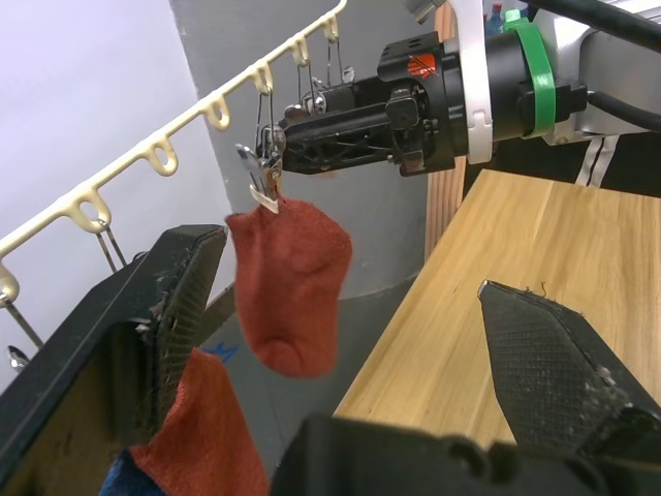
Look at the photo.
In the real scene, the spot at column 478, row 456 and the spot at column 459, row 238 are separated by 45.7 cm, point to point.
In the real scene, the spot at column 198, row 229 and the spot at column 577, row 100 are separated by 15.6 cm, point to point.
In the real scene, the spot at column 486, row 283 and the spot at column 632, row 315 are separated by 34.7 cm, point to point.
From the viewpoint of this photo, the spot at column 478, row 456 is 5.5 cm away.
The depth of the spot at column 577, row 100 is 16.1 cm.
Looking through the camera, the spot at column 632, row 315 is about 36.2 cm away.
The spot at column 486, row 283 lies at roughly 10.9 cm from the camera.
